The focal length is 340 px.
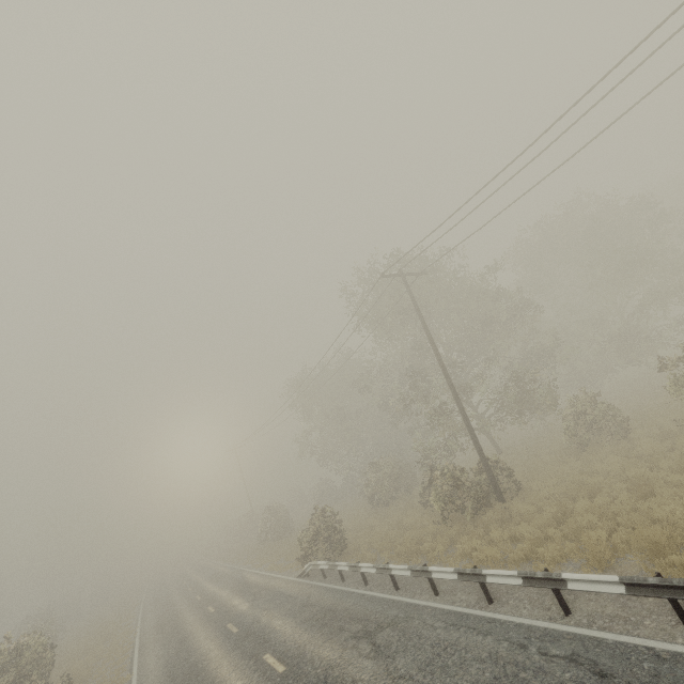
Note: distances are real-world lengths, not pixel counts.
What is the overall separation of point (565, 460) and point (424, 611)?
1124cm

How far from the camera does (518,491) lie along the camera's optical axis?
606 inches

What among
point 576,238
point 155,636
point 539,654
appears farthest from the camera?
point 576,238

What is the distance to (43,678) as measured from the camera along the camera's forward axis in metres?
14.6

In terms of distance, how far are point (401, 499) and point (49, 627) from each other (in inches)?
1090

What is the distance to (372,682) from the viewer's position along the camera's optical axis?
23.6ft

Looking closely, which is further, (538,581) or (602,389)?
(602,389)

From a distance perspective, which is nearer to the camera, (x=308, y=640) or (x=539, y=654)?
(x=539, y=654)

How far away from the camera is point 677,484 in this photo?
1038 cm

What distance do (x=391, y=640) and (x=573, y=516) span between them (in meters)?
6.88

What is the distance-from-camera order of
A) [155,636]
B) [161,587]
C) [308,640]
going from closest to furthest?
[308,640], [155,636], [161,587]

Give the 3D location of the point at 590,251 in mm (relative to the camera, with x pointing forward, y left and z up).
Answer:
(27656, -20094, 7303)

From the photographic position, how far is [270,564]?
957 inches

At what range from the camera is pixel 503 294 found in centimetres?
2406

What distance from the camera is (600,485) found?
12023mm

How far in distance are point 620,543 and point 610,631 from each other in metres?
2.91

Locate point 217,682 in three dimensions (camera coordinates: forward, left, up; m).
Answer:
(10.27, 3.74, -10.22)

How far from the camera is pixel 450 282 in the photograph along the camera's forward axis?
82.3ft

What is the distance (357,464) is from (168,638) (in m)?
25.5

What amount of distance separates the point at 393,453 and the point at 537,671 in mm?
29149

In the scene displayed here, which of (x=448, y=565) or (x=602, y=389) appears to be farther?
(x=602, y=389)

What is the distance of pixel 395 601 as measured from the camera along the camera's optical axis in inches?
413
